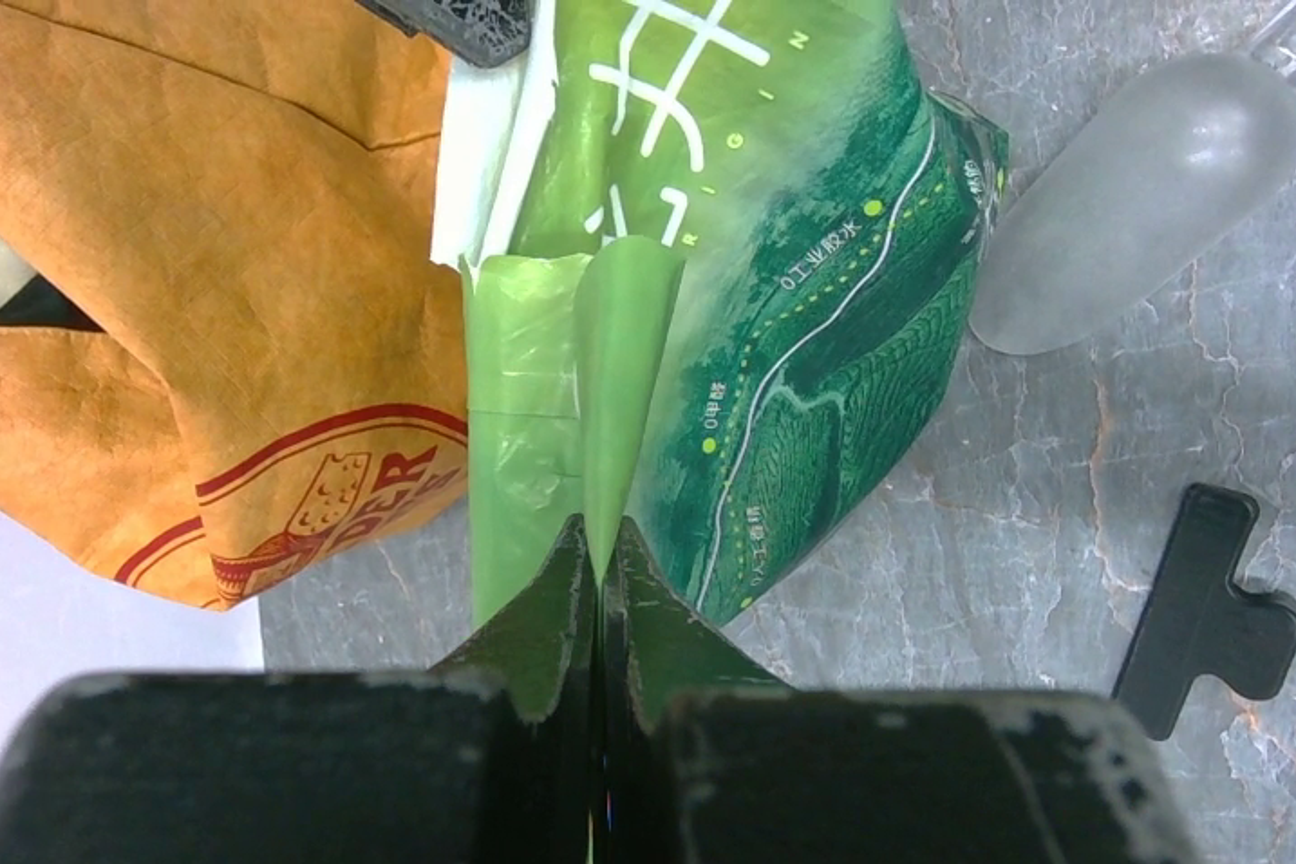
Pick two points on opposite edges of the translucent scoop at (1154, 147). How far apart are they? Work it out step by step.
Actual size ≈ 5.7 cm
Endpoints: (1114, 97), (1224, 233)
Size in the image = √((1224 - 1114)² + (233 - 97)²) = 175 px
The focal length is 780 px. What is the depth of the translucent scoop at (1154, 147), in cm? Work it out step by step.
Depth = focal length · actual size / size in the image = 780 · 5.7 / 175 = 25.4 cm
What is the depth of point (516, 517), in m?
0.15
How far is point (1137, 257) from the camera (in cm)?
26.1
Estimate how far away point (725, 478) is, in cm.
20.4
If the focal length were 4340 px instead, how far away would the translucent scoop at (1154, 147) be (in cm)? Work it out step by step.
Depth = focal length · actual size / size in the image = 4340 · 5.7 / 175 = 141.4 cm
